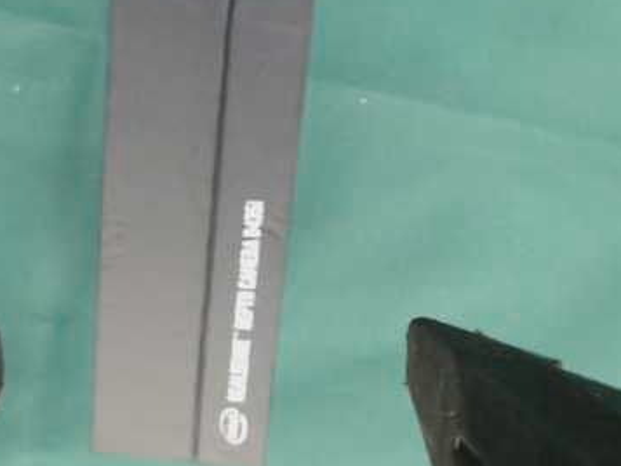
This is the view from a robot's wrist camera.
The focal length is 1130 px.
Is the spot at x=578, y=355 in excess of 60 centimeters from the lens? No
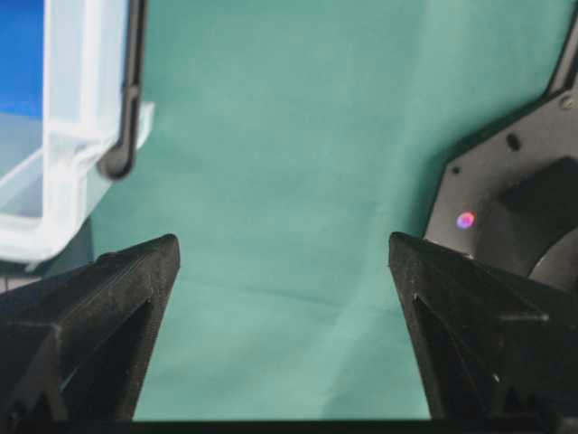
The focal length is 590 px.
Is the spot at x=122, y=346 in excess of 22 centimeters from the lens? No
